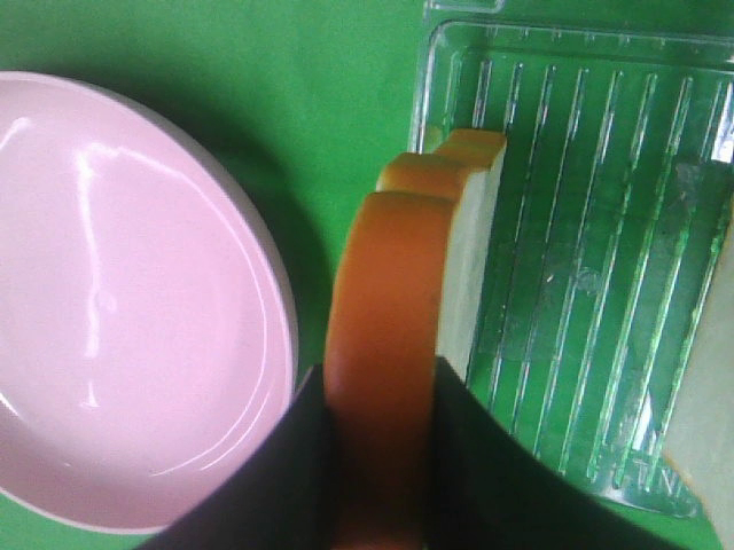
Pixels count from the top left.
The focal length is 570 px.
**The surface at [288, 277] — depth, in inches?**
about 10.3 inches

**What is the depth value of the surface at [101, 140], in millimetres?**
about 255 millimetres

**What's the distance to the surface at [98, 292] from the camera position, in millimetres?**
about 278 millimetres

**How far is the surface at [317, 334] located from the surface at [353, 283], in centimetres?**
about 17.7 centimetres

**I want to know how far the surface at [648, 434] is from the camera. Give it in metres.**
about 0.240 metres

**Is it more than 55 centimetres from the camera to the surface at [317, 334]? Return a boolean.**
false

